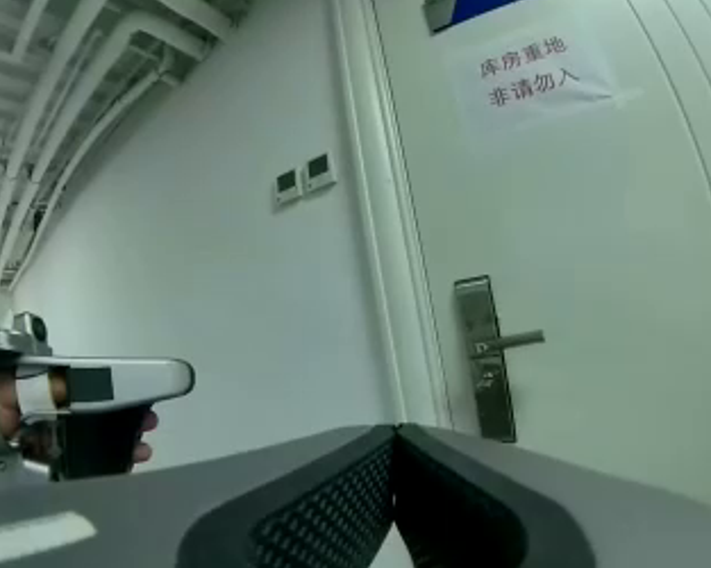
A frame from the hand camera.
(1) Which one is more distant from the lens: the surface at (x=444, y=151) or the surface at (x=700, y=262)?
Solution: The surface at (x=444, y=151).
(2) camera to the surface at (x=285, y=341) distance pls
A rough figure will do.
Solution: 91 centimetres.
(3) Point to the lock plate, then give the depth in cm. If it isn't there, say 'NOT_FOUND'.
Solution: (x=478, y=360), 63 centimetres
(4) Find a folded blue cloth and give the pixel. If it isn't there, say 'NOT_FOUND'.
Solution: NOT_FOUND
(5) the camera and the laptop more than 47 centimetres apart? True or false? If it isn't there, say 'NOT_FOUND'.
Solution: NOT_FOUND
